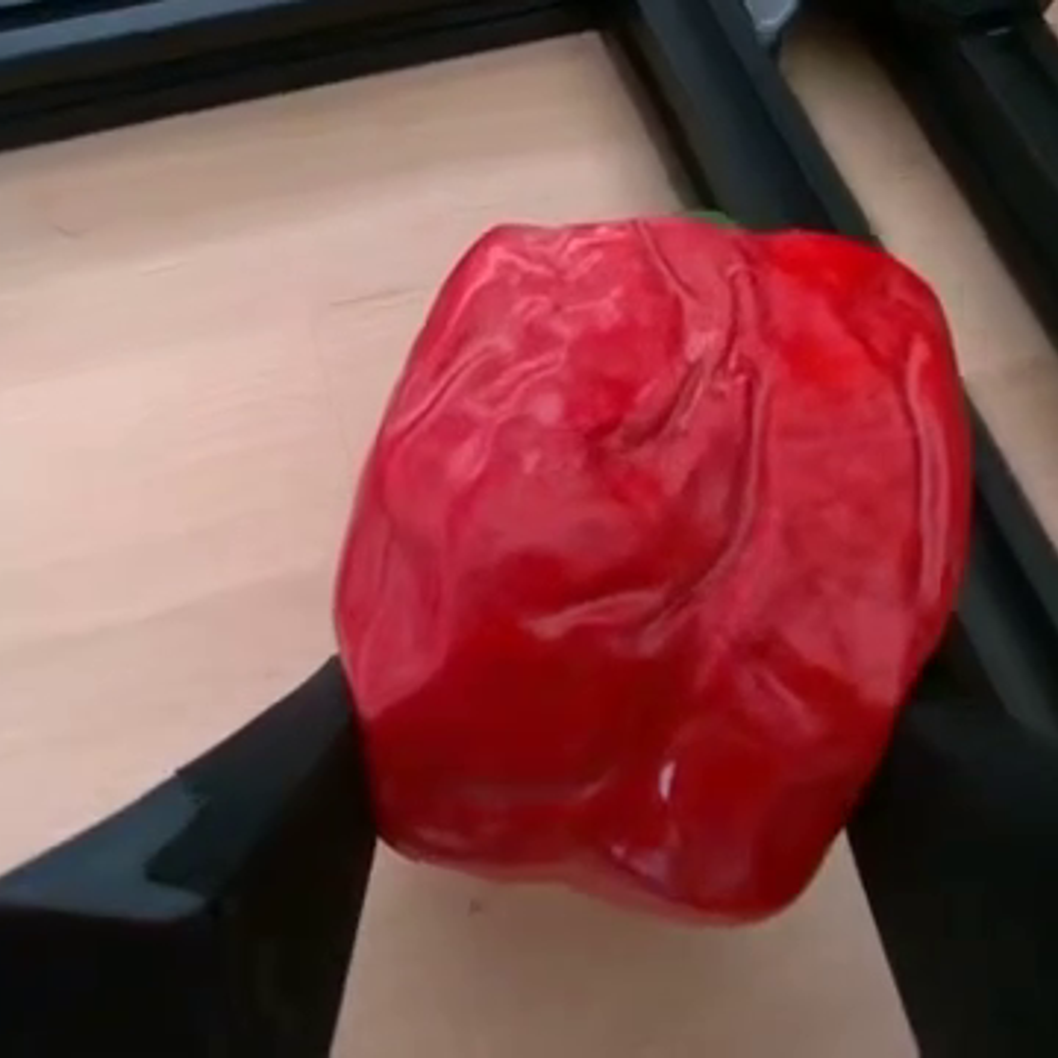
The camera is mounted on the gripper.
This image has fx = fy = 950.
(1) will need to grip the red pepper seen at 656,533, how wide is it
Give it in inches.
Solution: 2.1in
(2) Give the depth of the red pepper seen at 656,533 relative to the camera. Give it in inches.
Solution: 3.0in
